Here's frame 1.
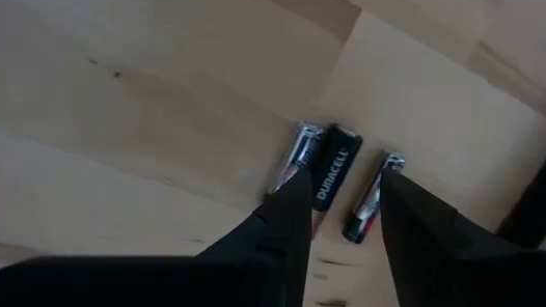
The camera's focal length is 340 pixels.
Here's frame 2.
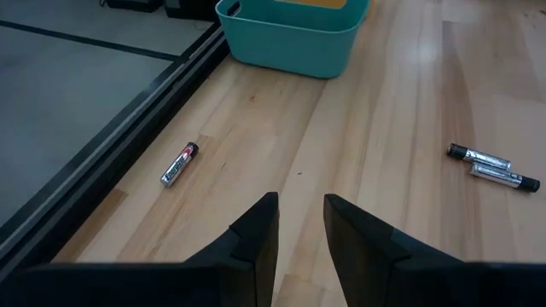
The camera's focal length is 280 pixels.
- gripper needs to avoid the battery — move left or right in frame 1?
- left
